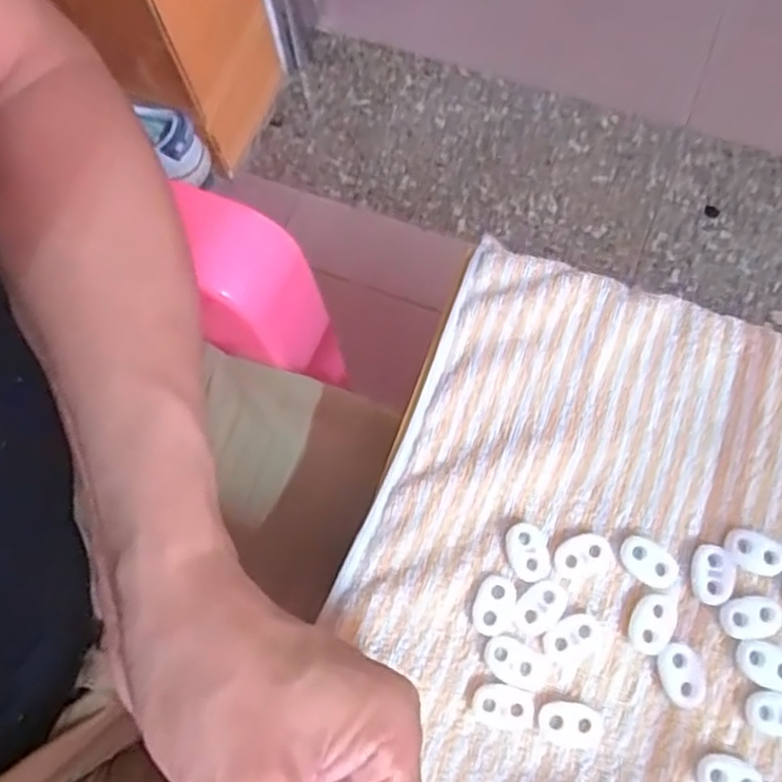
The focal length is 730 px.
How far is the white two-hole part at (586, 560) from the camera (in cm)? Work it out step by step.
Edge pixels: (553, 557), (612, 557)
Actual size: about 2.3 cm
Size in pixels = 612 - 553 = 59 px
Depth = focal length * actual size / size in pixels = 730 * 2.3 / 59 = 28.5 cm
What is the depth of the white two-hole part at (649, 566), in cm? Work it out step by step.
Edge pixels: (621, 544), (676, 580)
Actual size: about 2.6 cm
Size in pixels = sqrt((676 - 621)^2 + (580 - 544)^2) = 66 px
Depth = focal length * actual size / size in pixels = 730 * 2.6 / 66 = 28.8 cm
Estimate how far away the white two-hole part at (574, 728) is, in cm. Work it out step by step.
Edge pixels: (537, 724), (603, 724)
Actual size: about 2.4 cm
Size in pixels = 603 - 537 = 66 px
Depth = focal length * actual size / size in pixels = 730 * 2.4 / 66 = 26.5 cm
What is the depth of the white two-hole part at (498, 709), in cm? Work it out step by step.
Edge pixels: (470, 706), (534, 707)
Actual size: about 2.4 cm
Size in pixels = sqrt((534 - 470)^2 + (707 - 706)^2) = 64 px
Depth = focal length * actual size / size in pixels = 730 * 2.4 / 64 = 27.4 cm
